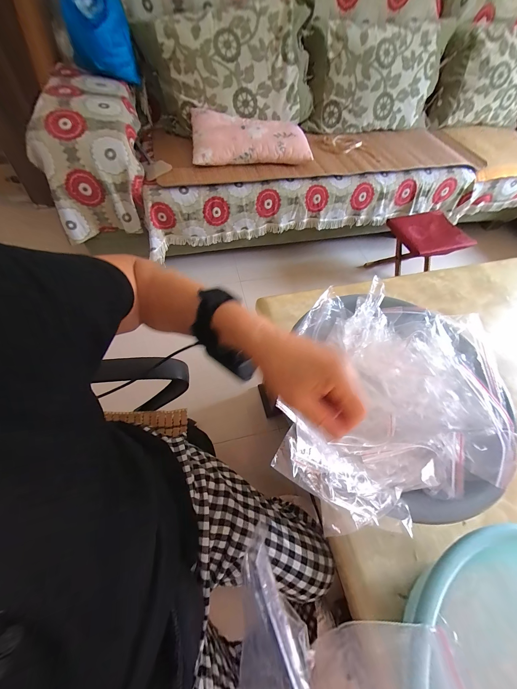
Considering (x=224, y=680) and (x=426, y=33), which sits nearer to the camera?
(x=224, y=680)

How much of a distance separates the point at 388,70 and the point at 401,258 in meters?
1.039

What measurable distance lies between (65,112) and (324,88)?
1301 millimetres

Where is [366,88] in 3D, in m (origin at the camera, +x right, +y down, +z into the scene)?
(0.600, -1.427, 1.352)

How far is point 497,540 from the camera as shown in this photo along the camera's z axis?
286 millimetres

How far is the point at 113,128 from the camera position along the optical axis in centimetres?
84.4

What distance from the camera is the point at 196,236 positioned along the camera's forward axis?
115.2 cm

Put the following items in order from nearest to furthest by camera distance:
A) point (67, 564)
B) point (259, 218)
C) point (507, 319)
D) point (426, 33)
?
point (67, 564), point (507, 319), point (259, 218), point (426, 33)

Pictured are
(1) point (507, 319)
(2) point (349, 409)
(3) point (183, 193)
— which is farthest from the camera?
(3) point (183, 193)

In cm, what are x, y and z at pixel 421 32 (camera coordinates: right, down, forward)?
(91.7, -175.6, 136.3)

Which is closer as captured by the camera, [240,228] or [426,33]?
[240,228]

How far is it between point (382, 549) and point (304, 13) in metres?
2.125

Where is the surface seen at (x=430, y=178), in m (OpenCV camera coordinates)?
(0.935, -0.903, 1.317)

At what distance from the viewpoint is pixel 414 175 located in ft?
4.166

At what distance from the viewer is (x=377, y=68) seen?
134.1cm

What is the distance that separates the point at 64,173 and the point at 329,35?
5.215ft

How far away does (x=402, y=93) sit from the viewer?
140.3cm

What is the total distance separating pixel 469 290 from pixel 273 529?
79.2 centimetres

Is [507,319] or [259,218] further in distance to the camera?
[259,218]

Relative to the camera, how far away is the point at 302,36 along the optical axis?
1.261 meters

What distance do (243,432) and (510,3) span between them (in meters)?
2.841

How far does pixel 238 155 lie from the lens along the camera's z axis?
106.5cm

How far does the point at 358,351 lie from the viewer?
38.2 cm
